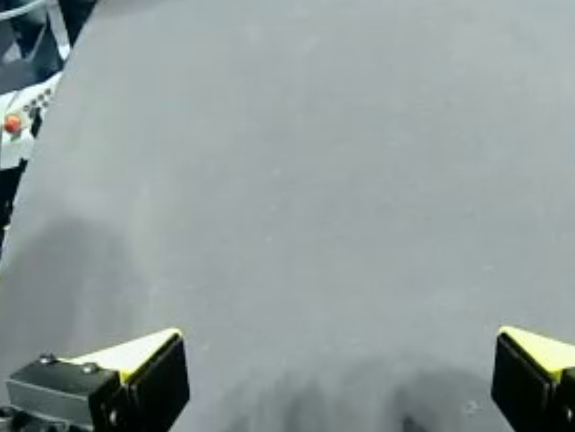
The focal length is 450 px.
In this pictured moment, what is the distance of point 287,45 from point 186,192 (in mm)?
167

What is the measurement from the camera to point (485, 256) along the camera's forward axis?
0.824 ft

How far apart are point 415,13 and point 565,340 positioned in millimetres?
317

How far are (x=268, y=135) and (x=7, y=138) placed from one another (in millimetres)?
649

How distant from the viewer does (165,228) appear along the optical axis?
0.298 metres

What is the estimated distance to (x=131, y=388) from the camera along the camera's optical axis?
9.1cm

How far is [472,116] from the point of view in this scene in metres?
0.307

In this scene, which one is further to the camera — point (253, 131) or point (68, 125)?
point (68, 125)

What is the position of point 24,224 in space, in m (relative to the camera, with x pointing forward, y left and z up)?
(0.321, 0.216, -0.011)

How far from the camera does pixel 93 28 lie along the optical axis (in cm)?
45.6

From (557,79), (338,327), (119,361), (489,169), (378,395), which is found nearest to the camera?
(119,361)

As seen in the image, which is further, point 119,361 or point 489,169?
point 489,169

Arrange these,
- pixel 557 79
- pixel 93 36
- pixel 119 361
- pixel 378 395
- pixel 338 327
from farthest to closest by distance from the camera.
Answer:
1. pixel 93 36
2. pixel 557 79
3. pixel 338 327
4. pixel 378 395
5. pixel 119 361

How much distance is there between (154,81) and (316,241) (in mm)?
221

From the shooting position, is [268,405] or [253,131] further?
[253,131]

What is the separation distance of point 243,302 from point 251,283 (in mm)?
13

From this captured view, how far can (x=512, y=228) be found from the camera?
257 mm

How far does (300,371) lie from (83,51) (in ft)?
1.316

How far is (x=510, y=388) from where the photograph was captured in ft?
0.335

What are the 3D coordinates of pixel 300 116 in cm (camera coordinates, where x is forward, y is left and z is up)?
(33.1, -0.9, 7.5)

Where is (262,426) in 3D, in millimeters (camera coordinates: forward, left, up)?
(223, 16, -114)

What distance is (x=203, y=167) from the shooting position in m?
0.320

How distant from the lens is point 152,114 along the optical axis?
358mm
